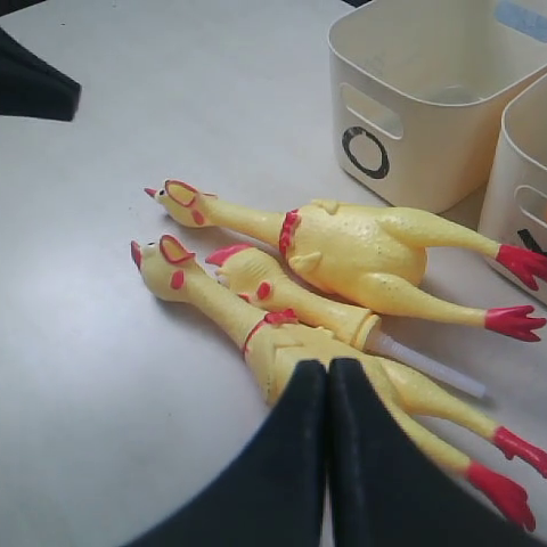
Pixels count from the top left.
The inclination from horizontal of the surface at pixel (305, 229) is 37 degrees.
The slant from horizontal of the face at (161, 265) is 40 degrees.
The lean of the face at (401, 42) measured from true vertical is 7 degrees.
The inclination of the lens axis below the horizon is 52 degrees.
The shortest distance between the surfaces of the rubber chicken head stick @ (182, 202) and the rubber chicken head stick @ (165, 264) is 4.7 cm.
